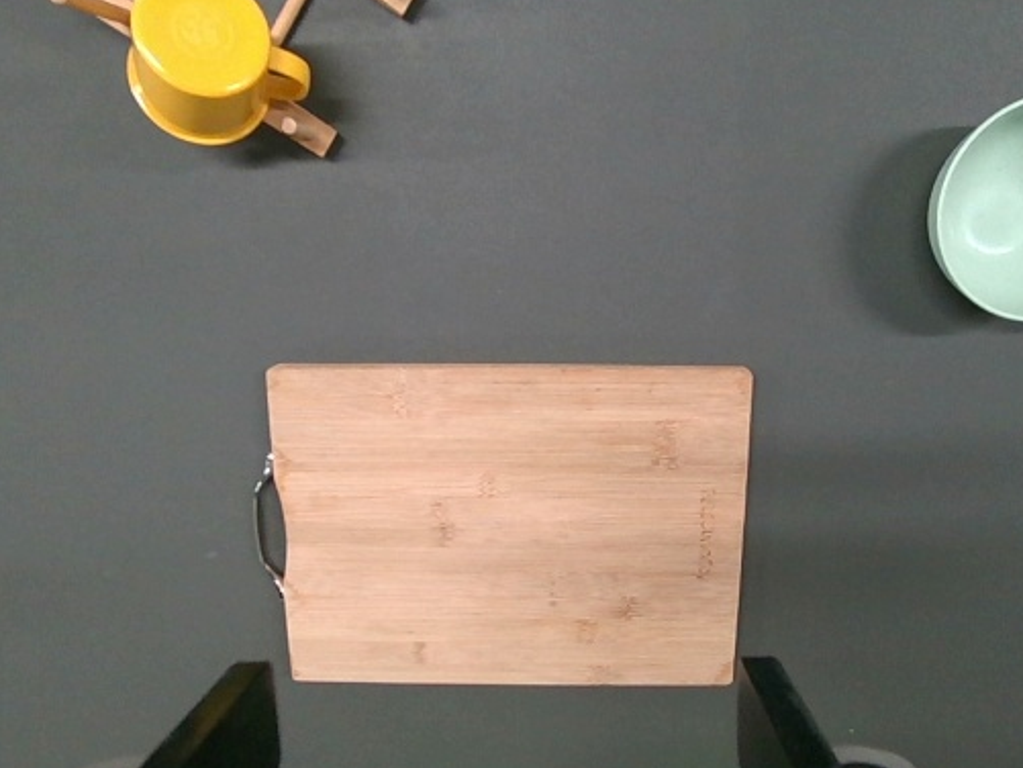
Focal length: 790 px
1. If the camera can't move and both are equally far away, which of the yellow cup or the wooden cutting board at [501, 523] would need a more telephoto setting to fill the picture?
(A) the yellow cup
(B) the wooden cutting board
(A) the yellow cup
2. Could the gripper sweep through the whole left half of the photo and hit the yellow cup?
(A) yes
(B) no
(A) yes
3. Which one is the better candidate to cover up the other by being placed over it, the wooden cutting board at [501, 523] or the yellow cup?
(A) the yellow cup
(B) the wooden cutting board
(B) the wooden cutting board
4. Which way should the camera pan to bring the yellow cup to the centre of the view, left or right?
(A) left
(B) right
(A) left
